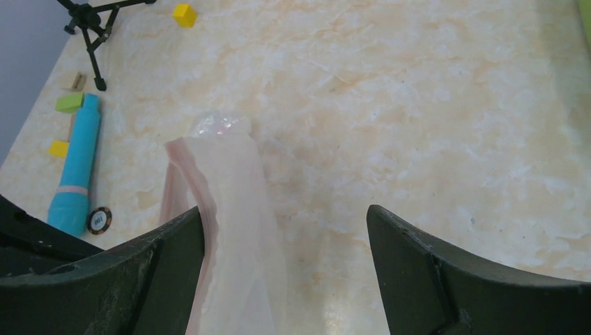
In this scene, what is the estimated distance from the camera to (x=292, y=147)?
0.383m

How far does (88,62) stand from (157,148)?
26.1cm

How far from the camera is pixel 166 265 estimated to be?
9.8 centimetres

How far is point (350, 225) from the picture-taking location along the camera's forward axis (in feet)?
1.098

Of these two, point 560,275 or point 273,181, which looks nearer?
point 560,275

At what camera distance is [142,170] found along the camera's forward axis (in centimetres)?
43.5

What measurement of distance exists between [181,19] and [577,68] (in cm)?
53.8

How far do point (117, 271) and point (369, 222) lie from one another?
0.109 meters

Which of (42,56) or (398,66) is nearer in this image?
(398,66)

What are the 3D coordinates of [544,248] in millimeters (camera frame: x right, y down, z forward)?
(235, 75, 280)

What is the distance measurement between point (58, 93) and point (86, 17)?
0.149 m

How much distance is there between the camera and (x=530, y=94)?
32.8cm

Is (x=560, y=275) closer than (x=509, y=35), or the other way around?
(x=560, y=275)

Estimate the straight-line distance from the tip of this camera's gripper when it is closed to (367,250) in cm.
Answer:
20.1

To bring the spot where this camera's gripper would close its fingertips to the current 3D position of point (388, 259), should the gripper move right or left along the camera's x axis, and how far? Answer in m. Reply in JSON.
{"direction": "right", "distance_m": 0.040}

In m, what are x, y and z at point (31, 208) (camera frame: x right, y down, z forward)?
(-0.417, 0.061, 0.470)

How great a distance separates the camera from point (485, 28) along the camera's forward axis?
0.366 meters

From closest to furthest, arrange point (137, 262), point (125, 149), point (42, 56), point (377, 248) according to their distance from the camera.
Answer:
point (137, 262) → point (377, 248) → point (125, 149) → point (42, 56)

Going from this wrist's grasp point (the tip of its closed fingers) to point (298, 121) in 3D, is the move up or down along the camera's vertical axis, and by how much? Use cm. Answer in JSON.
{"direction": "up", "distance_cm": 8.3}

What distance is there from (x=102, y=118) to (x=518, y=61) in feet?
1.955

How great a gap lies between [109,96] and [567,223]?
0.636 m

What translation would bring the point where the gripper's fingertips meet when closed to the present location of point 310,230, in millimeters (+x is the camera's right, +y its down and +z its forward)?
(21, 49, 195)

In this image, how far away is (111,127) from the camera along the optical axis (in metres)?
0.479

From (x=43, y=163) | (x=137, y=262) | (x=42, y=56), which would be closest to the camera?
(x=137, y=262)

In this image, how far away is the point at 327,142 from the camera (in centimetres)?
37.3

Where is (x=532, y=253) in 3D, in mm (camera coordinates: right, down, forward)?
(224, 80, 282)

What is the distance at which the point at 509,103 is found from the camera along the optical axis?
33.0cm
